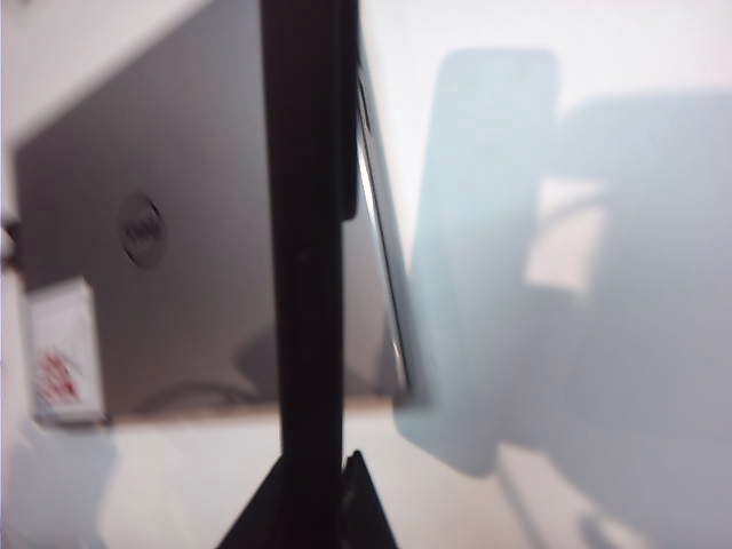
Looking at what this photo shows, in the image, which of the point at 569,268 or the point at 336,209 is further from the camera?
the point at 569,268

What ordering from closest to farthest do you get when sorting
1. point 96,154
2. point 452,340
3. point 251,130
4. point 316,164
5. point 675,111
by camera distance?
point 316,164
point 675,111
point 452,340
point 251,130
point 96,154

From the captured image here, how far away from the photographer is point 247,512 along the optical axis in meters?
0.082

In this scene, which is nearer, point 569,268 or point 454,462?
point 569,268

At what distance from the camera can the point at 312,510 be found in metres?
0.084

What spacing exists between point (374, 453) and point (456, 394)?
0.054m

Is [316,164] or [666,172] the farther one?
[666,172]

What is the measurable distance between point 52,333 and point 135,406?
0.348 feet

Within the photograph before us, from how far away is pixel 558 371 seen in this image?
0.200 m

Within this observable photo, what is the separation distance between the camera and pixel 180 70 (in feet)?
0.960

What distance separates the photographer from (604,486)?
0.192m

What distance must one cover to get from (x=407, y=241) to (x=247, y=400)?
119 millimetres

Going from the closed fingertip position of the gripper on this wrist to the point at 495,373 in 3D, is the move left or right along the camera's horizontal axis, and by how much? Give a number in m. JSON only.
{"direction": "right", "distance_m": 0.060}

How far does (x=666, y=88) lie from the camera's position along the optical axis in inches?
7.01

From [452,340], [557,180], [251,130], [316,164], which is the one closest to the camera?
[316,164]

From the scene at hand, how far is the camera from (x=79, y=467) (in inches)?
15.48

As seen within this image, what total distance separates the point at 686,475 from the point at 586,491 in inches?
1.38

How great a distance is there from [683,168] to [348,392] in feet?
0.512

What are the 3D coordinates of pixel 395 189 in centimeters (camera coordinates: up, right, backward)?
(3.8, 1.0, -23.7)

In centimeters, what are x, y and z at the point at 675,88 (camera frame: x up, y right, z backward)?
(6.2, 10.2, -17.7)

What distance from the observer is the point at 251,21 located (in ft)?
0.858

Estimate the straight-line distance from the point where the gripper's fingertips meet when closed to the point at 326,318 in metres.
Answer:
0.036

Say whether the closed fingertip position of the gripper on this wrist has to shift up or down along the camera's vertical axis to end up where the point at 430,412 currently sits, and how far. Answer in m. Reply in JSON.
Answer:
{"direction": "down", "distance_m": 0.025}

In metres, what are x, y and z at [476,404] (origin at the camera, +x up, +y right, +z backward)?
(-0.055, 0.044, -0.219)

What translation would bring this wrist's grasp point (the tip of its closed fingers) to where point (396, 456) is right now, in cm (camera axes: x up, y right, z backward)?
(-4.8, 2.0, -14.5)

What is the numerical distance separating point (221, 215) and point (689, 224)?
0.212m

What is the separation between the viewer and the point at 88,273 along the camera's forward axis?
0.347 metres
